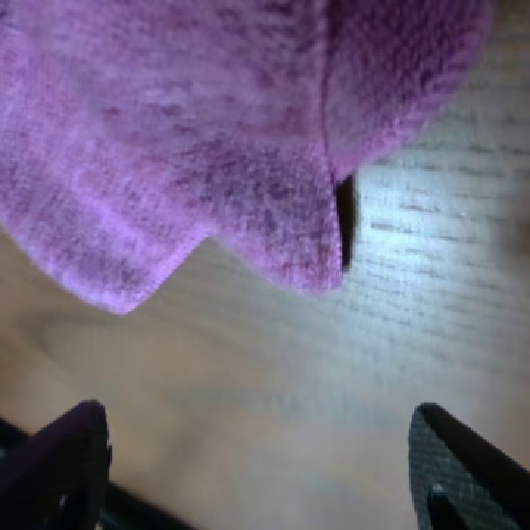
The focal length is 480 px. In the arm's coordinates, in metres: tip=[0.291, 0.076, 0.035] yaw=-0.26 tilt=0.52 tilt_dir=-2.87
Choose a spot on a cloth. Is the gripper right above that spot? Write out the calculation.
Cloth: at (152, 124)
Spot straight below the gripper: (334, 293)
Offset right in the picture ~ -0.051 m
Offset up in the picture ~ 0.039 m
Picture right, in the arm's axes = (cos(yaw), sin(yaw)) = (cos(-0.26), sin(-0.26)) = (0.966, -0.257)
Picture up, in the arm's axes = (-sin(yaw), cos(yaw)) = (0.257, 0.966)
Move = offset right * picture right + offset up * picture up = -0.051 * (0.966, -0.257) + 0.039 * (0.257, 0.966) = (-0.039, 0.051) m
New position = tip + move = (0.291, 0.076) + (-0.039, 0.051) = (0.252, 0.127) m
Distance to move = sqrt((-0.039)**2 + 0.051**2) = 0.064 m
Lined up (within 0.02 m)? 0.064 >= 0.02, so no
